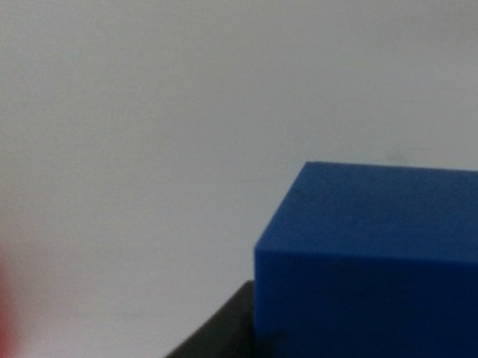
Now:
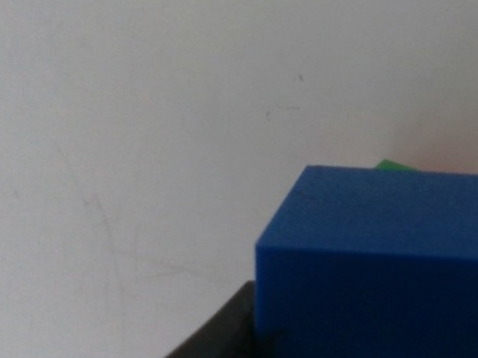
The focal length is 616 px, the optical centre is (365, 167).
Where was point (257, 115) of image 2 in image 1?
out of view
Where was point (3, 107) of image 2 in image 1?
out of view
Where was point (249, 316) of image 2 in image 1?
on the gripper
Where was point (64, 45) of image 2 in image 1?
out of view
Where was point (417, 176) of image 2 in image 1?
moved
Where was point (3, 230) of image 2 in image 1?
out of view
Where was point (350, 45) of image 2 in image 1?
out of view
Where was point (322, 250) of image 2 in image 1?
on the gripper
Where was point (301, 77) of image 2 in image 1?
out of view
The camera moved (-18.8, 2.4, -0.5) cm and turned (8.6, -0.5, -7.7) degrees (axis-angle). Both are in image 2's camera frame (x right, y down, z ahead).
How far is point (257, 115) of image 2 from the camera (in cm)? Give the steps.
Match in image 1: out of view, so can't triangulate
Estimated depth ≈ 24.1 cm
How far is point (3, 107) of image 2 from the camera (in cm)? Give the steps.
Match in image 1: out of view, so can't triangulate
Estimated depth ≈ 24.5 cm
